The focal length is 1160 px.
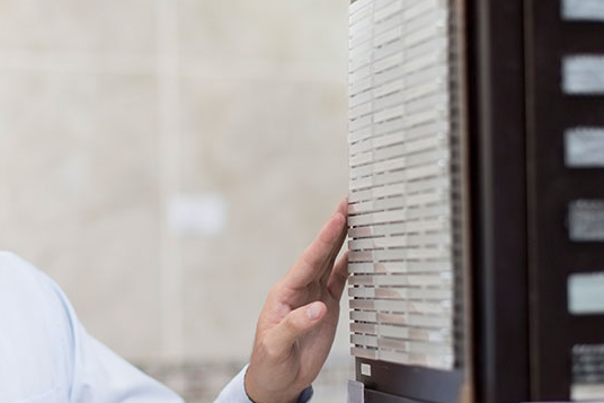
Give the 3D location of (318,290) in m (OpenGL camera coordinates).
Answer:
(0.02, -0.10, -1.31)

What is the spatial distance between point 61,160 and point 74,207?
11 cm

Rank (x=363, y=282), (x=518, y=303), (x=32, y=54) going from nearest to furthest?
1. (x=518, y=303)
2. (x=363, y=282)
3. (x=32, y=54)

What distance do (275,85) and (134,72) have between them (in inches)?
15.5

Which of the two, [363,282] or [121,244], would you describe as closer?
[363,282]

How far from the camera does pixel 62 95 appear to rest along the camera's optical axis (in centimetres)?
273

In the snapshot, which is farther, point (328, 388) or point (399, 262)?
point (328, 388)

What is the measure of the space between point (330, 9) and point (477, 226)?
2.27 m

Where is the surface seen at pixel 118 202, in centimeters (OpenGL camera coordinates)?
(-45, 0, -280)

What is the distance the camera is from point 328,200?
3.08 metres

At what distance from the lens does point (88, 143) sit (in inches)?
109

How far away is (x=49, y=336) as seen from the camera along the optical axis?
1627mm

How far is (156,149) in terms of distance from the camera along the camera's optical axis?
285 cm

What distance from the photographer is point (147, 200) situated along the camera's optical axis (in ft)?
9.29

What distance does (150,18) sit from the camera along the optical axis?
2842 millimetres

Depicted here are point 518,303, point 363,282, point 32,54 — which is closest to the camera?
point 518,303

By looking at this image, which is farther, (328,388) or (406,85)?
(328,388)

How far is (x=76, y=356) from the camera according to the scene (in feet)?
5.51

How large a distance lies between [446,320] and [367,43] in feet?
0.99

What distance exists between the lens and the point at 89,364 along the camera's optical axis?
168cm

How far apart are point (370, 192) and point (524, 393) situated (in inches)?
11.2

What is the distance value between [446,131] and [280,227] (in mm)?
2100

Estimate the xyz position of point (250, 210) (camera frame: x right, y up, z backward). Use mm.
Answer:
(-132, -23, -2970)
